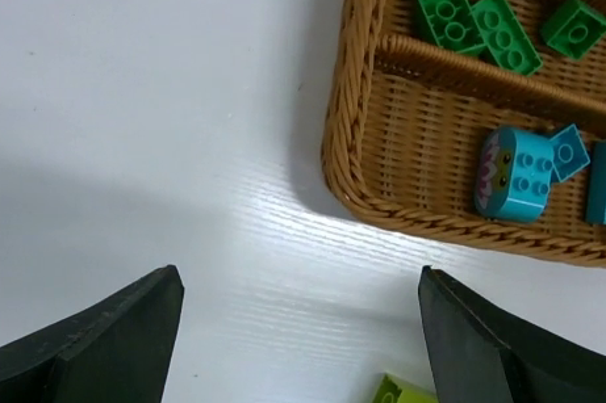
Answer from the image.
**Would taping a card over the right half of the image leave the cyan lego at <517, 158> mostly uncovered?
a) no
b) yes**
a

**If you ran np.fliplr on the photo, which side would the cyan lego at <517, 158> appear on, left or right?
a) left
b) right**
a

